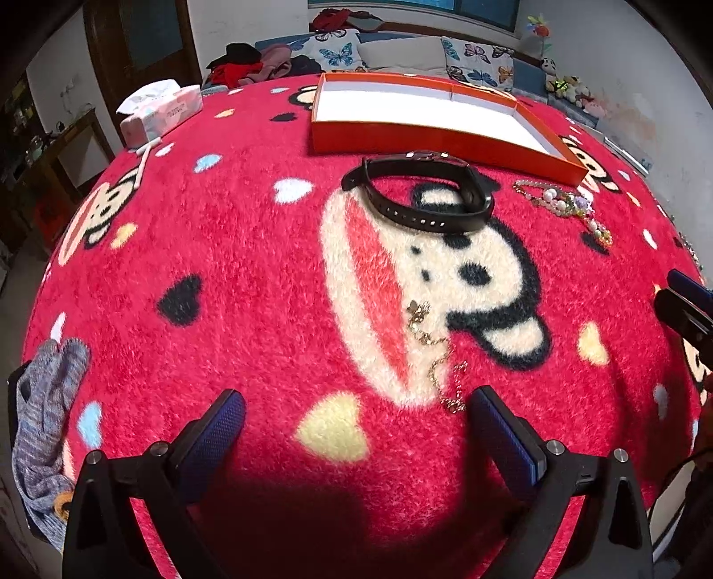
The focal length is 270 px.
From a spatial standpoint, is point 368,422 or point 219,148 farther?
point 219,148

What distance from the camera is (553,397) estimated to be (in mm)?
110

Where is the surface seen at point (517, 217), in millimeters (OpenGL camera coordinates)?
(121, 69, -173)

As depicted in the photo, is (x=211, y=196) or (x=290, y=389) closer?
(x=290, y=389)

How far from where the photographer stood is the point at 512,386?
114 mm

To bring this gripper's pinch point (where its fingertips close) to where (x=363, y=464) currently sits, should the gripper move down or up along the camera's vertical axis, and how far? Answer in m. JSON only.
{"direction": "down", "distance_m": 0.029}

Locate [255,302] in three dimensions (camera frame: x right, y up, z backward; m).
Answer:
(-0.052, 0.004, -0.135)

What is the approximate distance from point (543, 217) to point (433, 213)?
0.118 meters

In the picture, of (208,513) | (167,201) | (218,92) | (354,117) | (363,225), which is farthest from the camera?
(218,92)

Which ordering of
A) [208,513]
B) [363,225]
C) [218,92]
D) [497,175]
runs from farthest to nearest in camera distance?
1. [218,92]
2. [497,175]
3. [363,225]
4. [208,513]

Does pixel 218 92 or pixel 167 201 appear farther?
pixel 218 92

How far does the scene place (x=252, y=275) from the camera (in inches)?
5.62

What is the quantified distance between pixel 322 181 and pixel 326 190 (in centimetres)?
1.2

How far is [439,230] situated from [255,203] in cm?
12.5

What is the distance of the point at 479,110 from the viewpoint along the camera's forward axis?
0.288 metres

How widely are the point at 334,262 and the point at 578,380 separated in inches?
6.09

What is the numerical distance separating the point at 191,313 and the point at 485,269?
0.169 m

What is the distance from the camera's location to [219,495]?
0.292ft

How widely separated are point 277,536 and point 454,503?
76mm

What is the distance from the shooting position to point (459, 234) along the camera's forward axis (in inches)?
6.28

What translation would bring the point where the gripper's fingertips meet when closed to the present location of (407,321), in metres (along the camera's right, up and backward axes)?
(0.025, 0.029, 0.000)

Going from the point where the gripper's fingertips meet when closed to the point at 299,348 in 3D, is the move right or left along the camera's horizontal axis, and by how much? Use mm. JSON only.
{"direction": "left", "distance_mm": 26}

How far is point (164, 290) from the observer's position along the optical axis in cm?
13.9

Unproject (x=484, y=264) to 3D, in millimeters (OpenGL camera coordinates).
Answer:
(75, 27, -149)

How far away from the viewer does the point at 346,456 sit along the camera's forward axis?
101 mm

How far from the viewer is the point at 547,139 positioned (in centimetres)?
24.6

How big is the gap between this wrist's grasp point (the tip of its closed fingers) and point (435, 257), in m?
0.081
